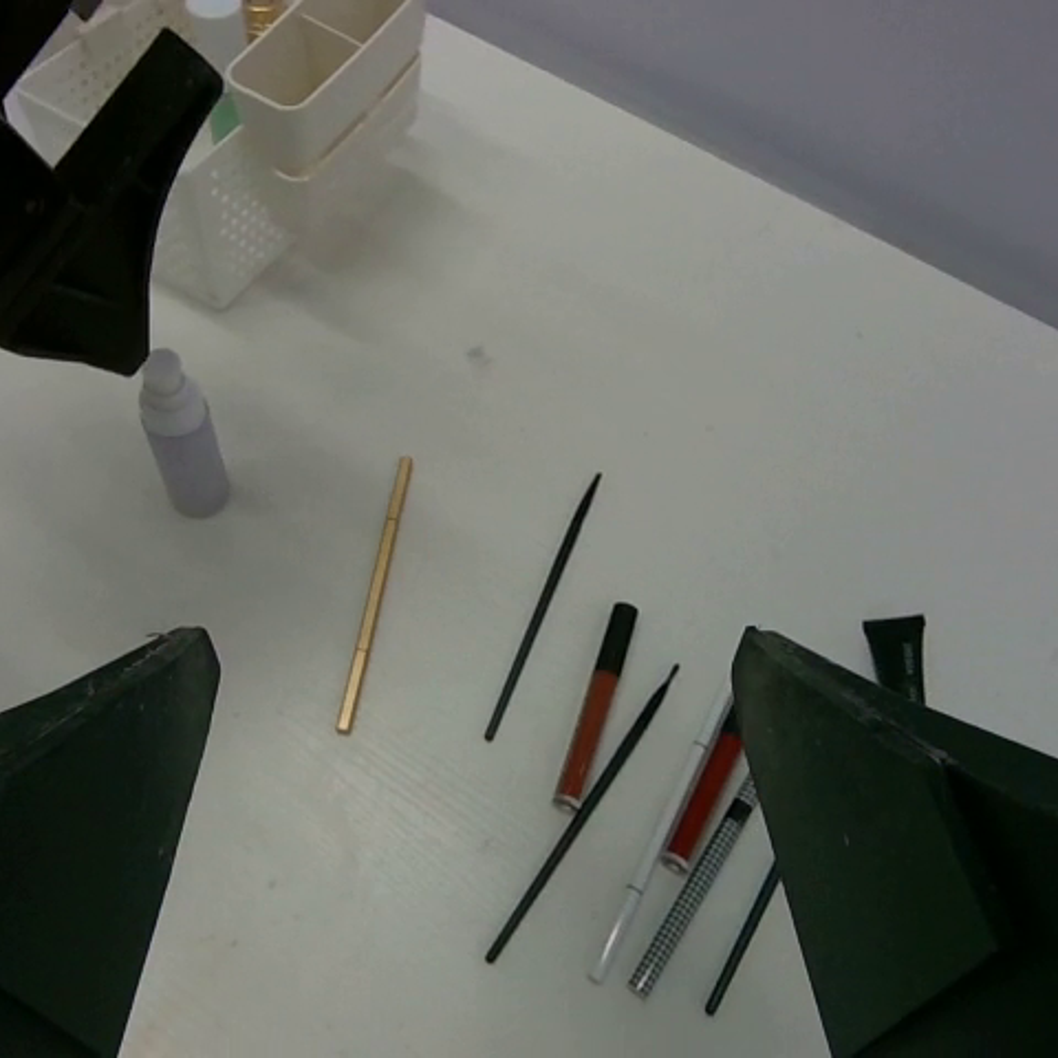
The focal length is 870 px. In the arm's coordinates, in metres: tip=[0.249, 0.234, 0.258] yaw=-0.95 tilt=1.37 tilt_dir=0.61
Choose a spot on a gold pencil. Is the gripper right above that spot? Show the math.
Gold pencil: pixel (404, 463)
Spot straight below the gripper: (434, 870)
Error right in the picture: about -0.022 m
Error up in the picture: about 0.204 m
Picture right, in the arm's axes = (cos(yaw), sin(yaw)) = (cos(-0.95), sin(-0.95)) = (0.582, -0.813)
Picture up, in the arm's axes = (-sin(yaw), cos(yaw)) = (0.813, 0.582)
Move = error right * picture right + error up * picture up = -0.022 * (0.582, -0.813) + 0.204 * (0.813, 0.582) = (0.153, 0.137) m
Target = tip + move = (0.249, 0.234) + (0.153, 0.137) = (0.402, 0.371) m
Length of the move = sqrt(0.153^2 + 0.137^2) = 0.205 m
Lined up (within 0.02 m)? 0.205 >= 0.02, so no
